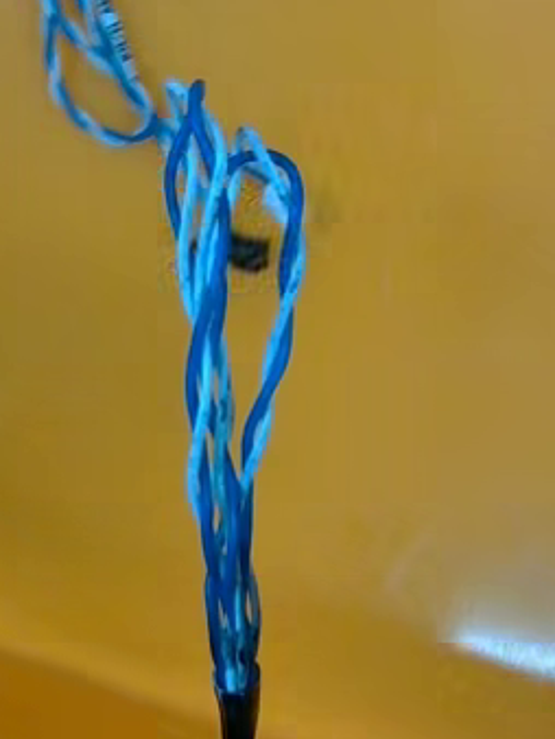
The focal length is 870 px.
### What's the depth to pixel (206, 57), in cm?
14.6 cm

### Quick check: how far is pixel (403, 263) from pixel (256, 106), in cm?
3.8 cm

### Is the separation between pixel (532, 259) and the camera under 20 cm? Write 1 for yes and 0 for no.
1

